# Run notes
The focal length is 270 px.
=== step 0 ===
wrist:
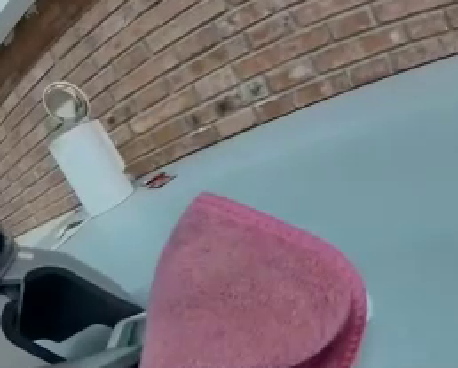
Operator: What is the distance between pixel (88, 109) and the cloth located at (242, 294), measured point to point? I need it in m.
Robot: About 0.703 metres.
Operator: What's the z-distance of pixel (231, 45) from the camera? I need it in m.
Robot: About 0.644 metres.
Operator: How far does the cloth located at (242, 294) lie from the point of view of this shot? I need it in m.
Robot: About 0.090 metres.
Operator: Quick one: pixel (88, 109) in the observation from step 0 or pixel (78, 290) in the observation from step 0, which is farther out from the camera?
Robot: Pixel (88, 109) in the observation from step 0.
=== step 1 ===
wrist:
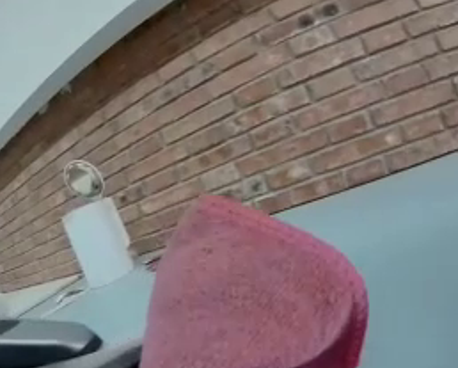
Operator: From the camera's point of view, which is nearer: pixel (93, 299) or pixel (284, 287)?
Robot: Pixel (284, 287).
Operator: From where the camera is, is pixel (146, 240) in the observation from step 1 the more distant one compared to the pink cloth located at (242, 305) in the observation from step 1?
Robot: Yes.
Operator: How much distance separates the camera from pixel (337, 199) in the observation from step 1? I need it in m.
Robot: About 0.618 metres.
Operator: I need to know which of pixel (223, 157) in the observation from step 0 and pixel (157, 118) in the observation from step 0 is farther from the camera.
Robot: Pixel (157, 118) in the observation from step 0.
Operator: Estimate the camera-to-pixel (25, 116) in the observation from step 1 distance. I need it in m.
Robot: About 0.846 metres.
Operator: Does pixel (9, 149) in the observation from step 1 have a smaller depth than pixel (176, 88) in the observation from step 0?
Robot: No.
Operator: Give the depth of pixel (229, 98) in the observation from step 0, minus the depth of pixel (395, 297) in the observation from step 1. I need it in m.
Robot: 0.480 metres.
